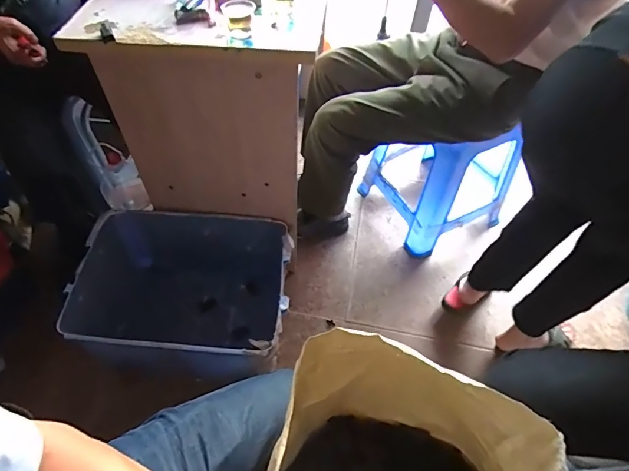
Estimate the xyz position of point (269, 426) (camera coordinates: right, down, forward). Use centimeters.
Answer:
(-6.3, 26.5, 55.9)

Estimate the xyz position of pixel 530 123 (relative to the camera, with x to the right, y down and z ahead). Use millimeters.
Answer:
(398, -209, 793)

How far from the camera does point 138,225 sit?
1.088 metres

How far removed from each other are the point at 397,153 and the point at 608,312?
764 millimetres

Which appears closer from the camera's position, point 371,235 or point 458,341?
point 458,341

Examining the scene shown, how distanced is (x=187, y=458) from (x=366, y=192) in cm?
112.6

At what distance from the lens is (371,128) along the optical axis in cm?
100.6

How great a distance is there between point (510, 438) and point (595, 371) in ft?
0.978

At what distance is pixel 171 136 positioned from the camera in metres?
0.897

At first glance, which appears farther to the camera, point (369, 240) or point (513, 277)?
point (369, 240)

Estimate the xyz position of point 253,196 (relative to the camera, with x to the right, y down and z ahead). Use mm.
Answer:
(-159, -99, 1029)

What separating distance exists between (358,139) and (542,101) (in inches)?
15.95

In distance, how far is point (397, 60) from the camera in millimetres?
1118

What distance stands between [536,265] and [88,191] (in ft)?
4.641

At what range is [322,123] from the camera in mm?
1010

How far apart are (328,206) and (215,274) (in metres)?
0.404

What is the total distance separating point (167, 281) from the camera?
1.207 meters

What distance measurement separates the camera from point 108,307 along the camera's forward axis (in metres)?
1.048

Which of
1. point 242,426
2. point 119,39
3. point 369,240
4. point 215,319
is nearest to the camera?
point 242,426

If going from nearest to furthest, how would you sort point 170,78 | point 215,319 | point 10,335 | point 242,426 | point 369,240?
1. point 242,426
2. point 170,78
3. point 10,335
4. point 215,319
5. point 369,240

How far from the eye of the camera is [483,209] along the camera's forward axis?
1.325m

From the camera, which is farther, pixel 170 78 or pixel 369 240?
pixel 369 240

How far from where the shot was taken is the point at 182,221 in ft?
3.653
